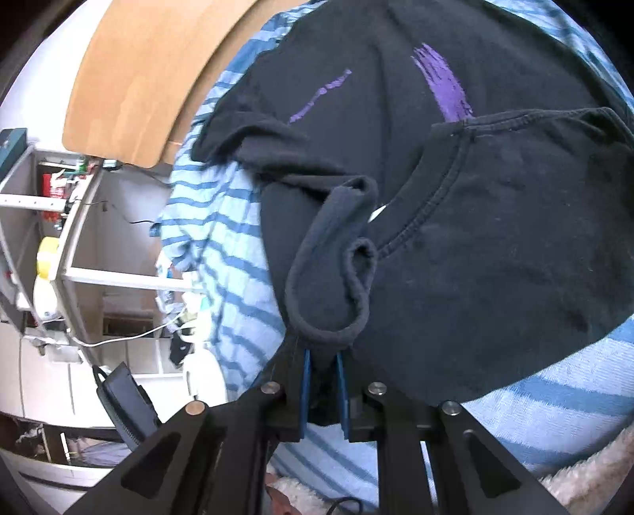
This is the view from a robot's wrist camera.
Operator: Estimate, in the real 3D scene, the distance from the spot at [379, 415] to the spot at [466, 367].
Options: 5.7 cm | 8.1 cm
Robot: 8.1 cm
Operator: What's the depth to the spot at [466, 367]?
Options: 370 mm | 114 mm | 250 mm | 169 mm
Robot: 114 mm
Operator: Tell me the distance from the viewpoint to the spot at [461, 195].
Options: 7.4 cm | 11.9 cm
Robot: 11.9 cm
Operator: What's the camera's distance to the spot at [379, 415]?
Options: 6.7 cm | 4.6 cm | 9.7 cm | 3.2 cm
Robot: 6.7 cm
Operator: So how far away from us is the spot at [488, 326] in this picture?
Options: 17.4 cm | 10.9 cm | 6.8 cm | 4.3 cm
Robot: 10.9 cm
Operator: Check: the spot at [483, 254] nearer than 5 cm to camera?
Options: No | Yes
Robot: No
